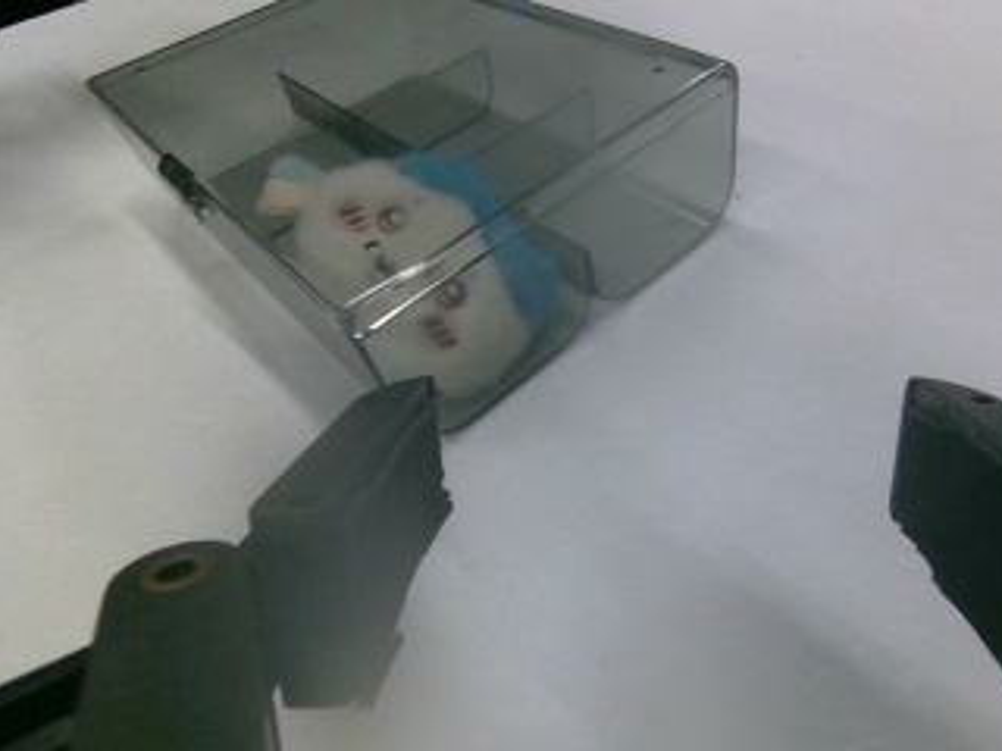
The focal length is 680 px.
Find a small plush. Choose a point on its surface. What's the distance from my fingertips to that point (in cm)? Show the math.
Where the fingertips would meet: at (659, 427), depth ≈ 11.2 cm
Small plush: at (383, 211), depth ≈ 16.1 cm
Ahead = object depth − fingertip depth = 16.1 − 11.2 = 4.9 cm
Right of the fingertips ≈ -6.2 cm
Down from the fingertips ≈ -4.8 cm
Total distance = √(ahead² + right² + down²) = √(4.9² + (-6.2)² + (-4.8)²) = 9.2 cm
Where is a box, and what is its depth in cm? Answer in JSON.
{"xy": [452, 161], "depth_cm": 17.6}
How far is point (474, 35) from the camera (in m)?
0.257
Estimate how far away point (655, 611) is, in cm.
13.7
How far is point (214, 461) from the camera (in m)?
0.178
